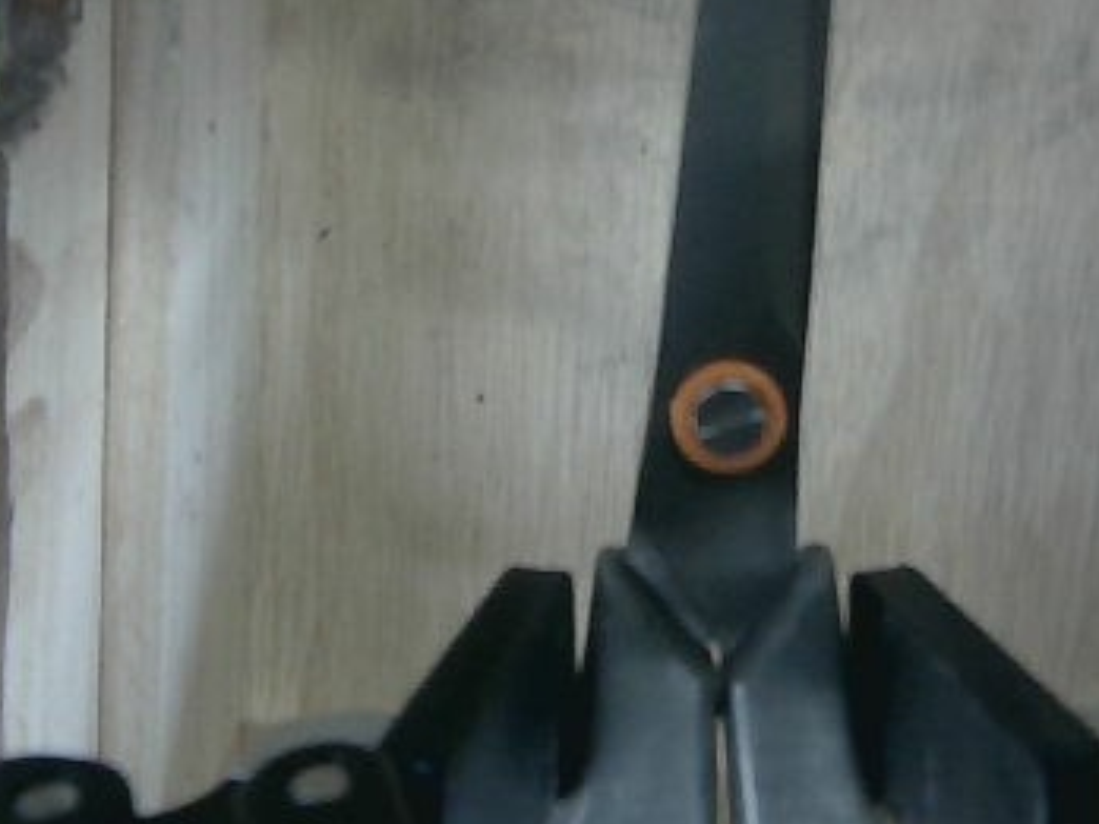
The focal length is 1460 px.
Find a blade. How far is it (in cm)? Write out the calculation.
Pixel: (715, 535)
Edge pixels: (696, 52), (822, 60)
Size in pixels = √((822 − 696)² + (60 − 52)²) = 126 px
Real size ≈ 1.2 cm
Depth = focal length × real size ÷ size in pixels = 1460 × 1.2 ÷ 126 = 13.9 cm
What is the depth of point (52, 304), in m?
0.194
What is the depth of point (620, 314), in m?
0.239
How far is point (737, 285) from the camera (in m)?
0.136
